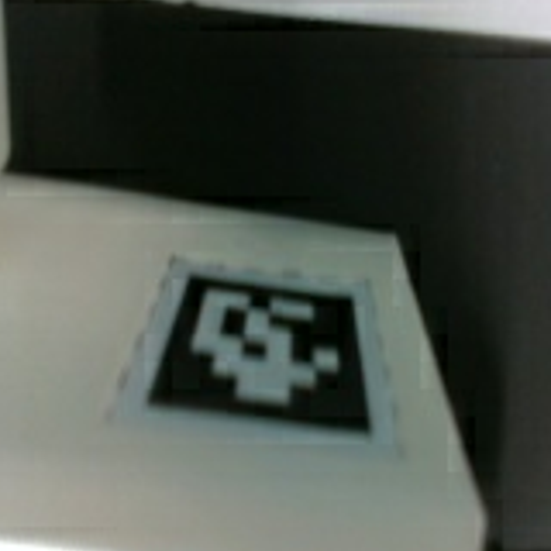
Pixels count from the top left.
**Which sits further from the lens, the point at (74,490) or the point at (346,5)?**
the point at (346,5)

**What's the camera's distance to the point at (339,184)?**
approximately 80 mm

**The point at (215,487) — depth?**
approximately 42 mm

